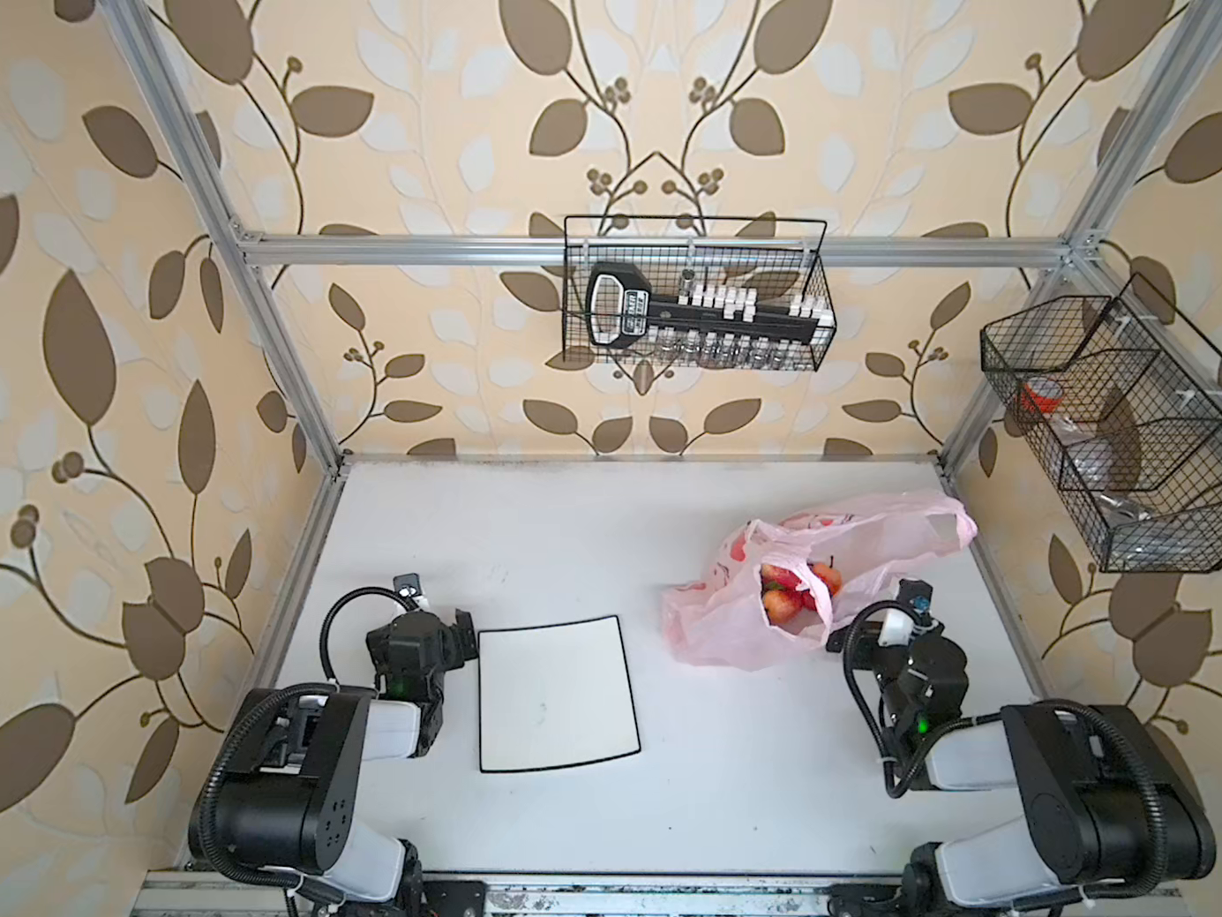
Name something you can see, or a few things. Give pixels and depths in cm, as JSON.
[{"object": "pink plastic bag", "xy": [791, 575], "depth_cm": 63.3}, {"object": "clear bottle red cap", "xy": [1082, 449], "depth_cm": 71.4}, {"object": "white square plate black rim", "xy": [543, 702], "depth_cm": 91.2}, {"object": "black test tube rack", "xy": [622, 311], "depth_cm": 86.5}]
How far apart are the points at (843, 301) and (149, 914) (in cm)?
125.1
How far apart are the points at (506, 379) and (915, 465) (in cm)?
78.0
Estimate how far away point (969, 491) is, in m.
1.233
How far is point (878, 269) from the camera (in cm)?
97.8
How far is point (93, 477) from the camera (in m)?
0.703
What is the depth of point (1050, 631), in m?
0.999
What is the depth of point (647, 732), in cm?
89.7
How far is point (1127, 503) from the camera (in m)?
0.736
